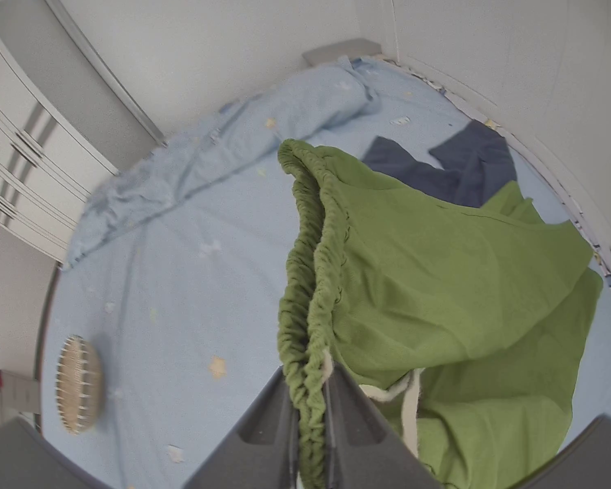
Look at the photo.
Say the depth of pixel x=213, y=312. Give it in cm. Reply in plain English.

Looks like 35.5 centimeters.

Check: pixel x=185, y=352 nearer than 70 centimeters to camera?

yes

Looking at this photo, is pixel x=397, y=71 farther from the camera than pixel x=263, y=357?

yes

